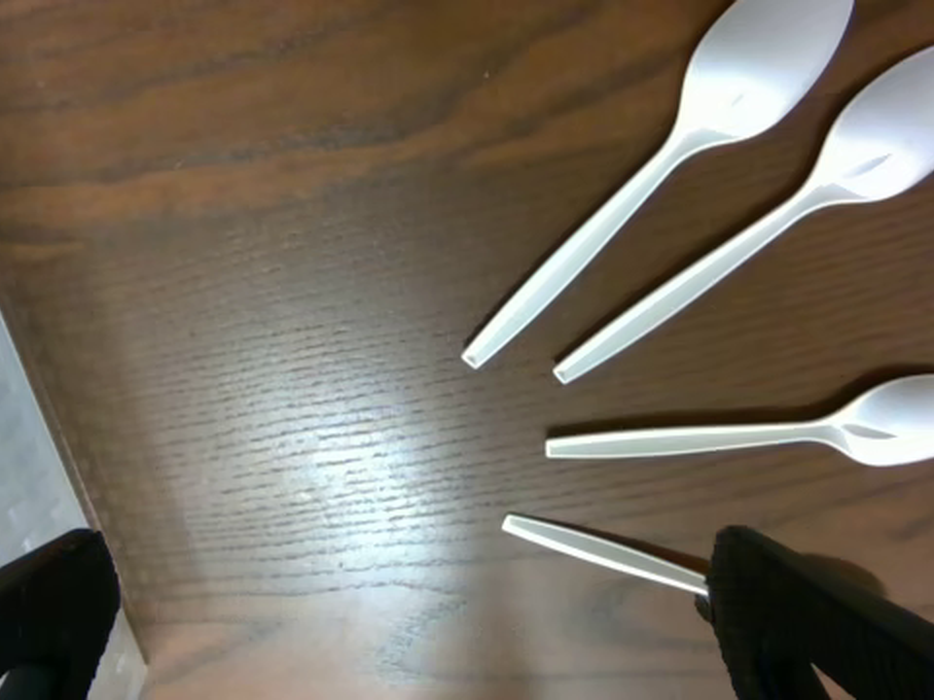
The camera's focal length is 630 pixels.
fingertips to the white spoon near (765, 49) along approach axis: 14 centimeters
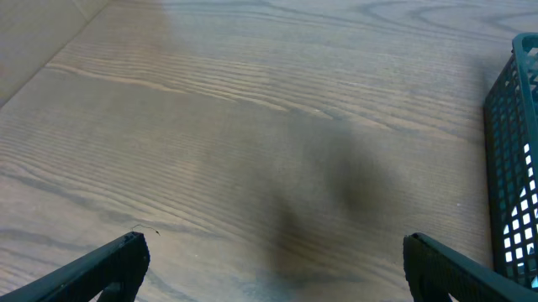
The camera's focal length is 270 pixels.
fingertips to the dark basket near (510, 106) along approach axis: 20 centimeters
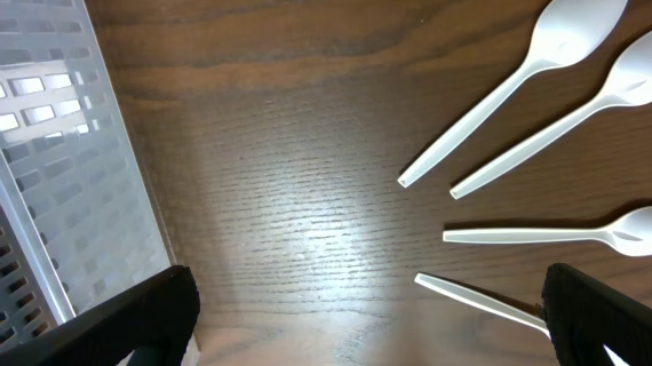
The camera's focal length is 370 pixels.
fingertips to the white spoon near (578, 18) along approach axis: 14 centimeters
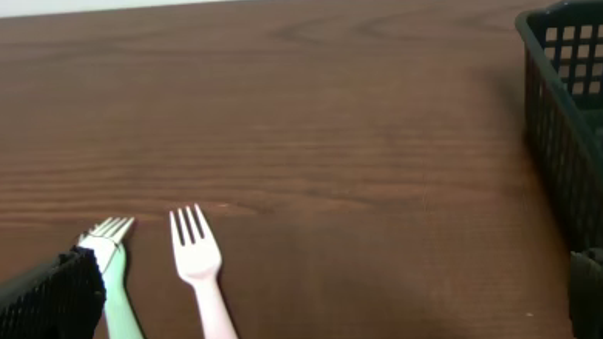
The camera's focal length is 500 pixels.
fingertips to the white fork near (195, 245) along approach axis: 17 centimeters
